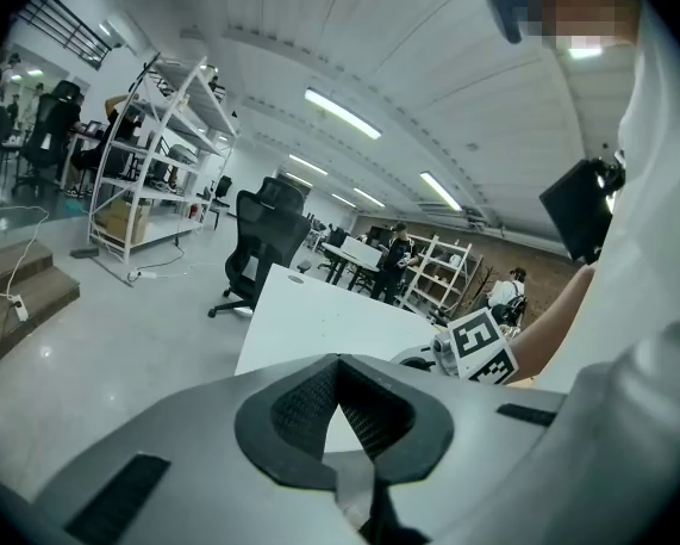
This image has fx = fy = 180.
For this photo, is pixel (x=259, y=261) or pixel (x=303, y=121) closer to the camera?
pixel (x=259, y=261)
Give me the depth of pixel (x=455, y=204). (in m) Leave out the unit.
3.004
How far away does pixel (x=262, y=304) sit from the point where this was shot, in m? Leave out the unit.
0.364
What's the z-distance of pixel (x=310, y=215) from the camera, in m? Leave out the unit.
5.365
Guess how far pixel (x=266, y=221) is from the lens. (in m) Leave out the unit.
0.986
